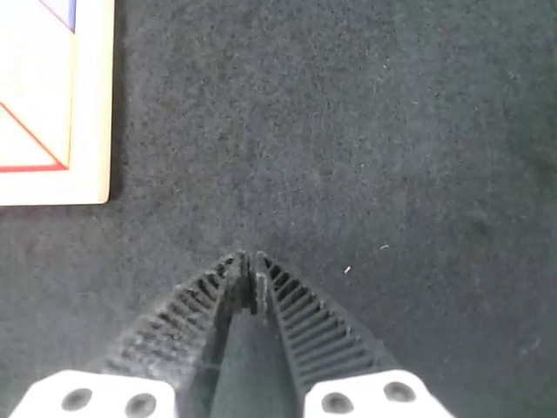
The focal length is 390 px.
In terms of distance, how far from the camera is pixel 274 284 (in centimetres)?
11.2

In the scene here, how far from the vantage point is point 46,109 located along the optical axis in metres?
0.143

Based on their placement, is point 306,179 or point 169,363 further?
point 306,179

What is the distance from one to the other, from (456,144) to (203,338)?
0.106 meters

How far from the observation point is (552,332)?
131mm

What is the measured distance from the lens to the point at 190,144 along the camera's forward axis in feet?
0.466

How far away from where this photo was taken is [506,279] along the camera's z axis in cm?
13.3

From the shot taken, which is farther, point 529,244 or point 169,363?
point 529,244

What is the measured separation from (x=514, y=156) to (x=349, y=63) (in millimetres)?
66

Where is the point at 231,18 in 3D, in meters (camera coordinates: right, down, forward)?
(-0.015, -0.068, 0.146)

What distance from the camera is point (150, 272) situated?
139 mm

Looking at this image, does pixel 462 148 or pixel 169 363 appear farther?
pixel 462 148

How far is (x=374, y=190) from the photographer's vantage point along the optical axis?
0.138 metres

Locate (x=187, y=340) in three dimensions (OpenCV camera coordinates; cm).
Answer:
(-1.9, 3.1, 8.9)

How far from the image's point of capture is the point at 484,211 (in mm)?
136

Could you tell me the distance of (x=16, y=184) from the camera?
141 millimetres

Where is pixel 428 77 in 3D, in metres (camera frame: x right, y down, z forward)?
(0.055, -0.045, 0.141)

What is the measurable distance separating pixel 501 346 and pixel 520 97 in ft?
0.280

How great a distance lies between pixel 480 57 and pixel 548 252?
71 mm

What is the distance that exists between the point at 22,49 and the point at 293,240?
12.2cm

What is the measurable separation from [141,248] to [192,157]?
37mm
